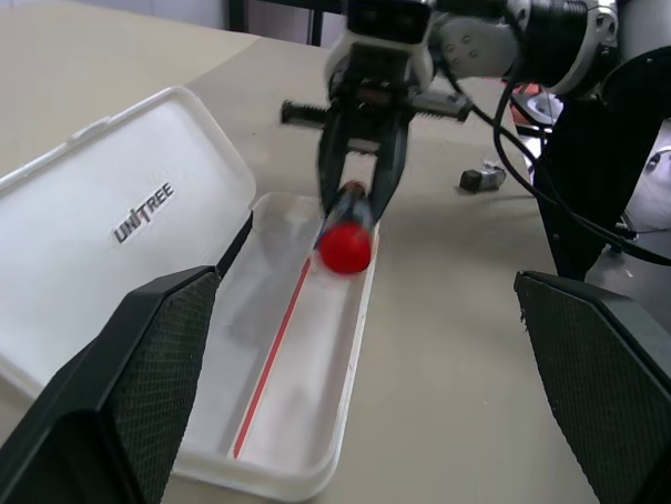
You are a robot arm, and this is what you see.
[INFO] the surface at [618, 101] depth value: 30.0 cm
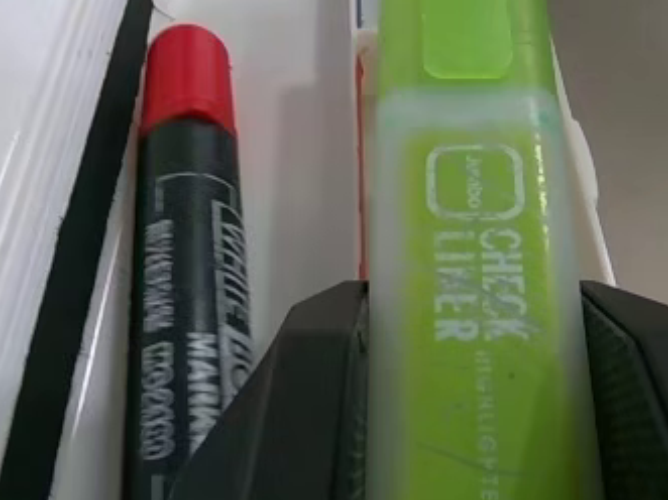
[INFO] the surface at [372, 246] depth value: 9.8 cm
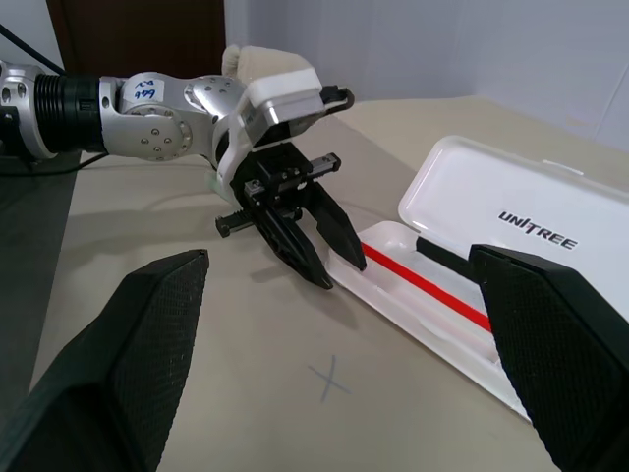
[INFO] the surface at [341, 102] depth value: 26.2 cm
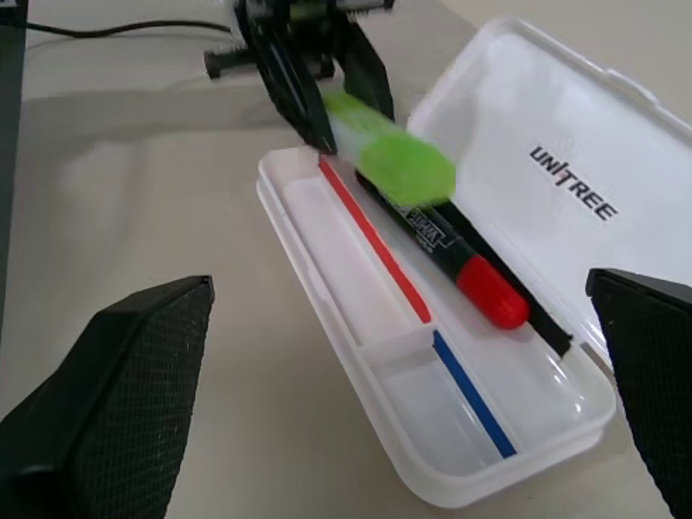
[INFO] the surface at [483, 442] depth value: 21.1 cm
